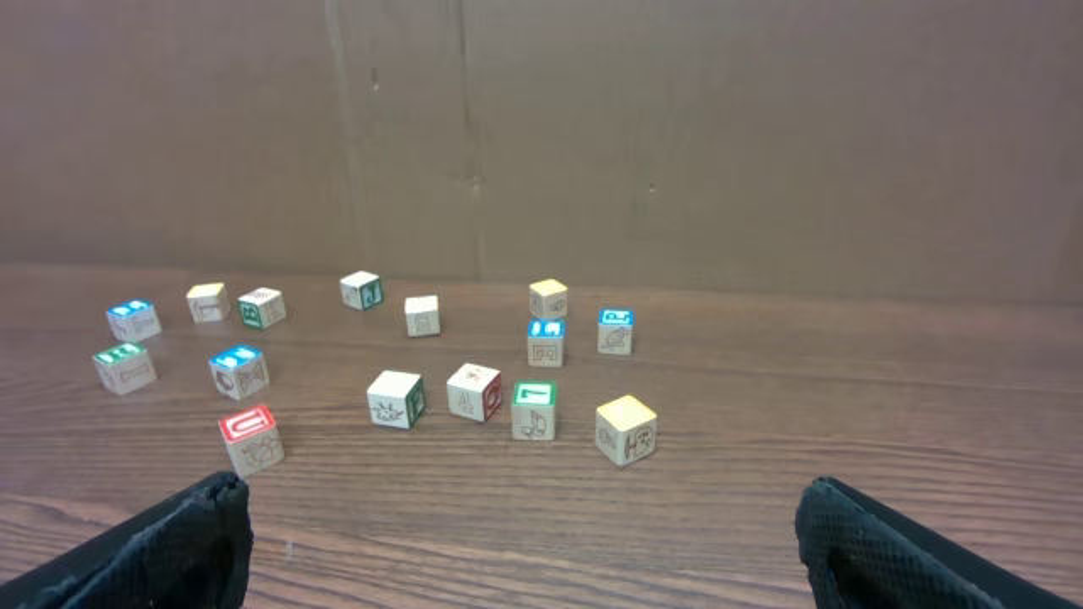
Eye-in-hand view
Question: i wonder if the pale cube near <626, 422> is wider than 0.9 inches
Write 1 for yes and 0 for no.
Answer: 1

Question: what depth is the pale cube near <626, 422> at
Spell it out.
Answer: Fourteen inches

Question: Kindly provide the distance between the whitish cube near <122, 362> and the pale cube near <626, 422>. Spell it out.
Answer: Sixteen inches

